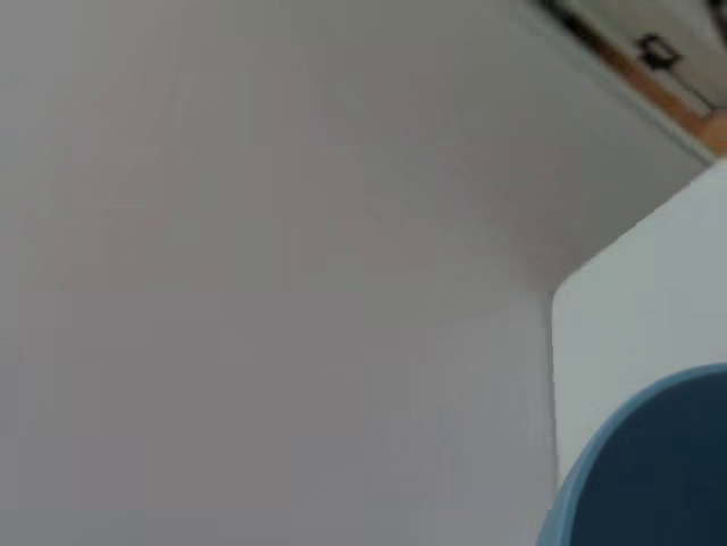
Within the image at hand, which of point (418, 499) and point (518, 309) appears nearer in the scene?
point (418, 499)

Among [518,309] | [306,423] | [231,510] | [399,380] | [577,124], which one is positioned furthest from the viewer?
[577,124]

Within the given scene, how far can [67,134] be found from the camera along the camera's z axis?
0.475 m

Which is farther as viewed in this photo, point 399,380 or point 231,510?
point 399,380

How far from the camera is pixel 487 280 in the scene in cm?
66.5

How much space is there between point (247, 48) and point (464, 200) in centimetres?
26.5

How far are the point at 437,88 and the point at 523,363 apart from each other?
38.4 centimetres

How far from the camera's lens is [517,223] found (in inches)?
30.14

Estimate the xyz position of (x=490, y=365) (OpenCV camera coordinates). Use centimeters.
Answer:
(11.5, 7.7, 59.3)

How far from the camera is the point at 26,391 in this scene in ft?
1.205

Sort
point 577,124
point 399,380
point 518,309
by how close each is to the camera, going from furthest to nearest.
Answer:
point 577,124 → point 518,309 → point 399,380

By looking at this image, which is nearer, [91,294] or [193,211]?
[91,294]

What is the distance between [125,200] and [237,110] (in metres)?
0.162

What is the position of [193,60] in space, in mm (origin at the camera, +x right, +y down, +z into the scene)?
(-139, -185, 599)

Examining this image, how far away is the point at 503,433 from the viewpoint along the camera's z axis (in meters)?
0.553

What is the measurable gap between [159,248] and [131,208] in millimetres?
35

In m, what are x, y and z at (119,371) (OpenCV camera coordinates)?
(-0.136, 0.055, 0.402)

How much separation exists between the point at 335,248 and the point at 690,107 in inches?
87.45

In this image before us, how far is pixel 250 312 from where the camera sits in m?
0.479

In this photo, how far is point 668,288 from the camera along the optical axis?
21.75 inches

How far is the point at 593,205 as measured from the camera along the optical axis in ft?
3.026

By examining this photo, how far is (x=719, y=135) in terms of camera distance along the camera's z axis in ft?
7.651

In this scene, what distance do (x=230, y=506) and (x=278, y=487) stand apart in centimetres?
3.4
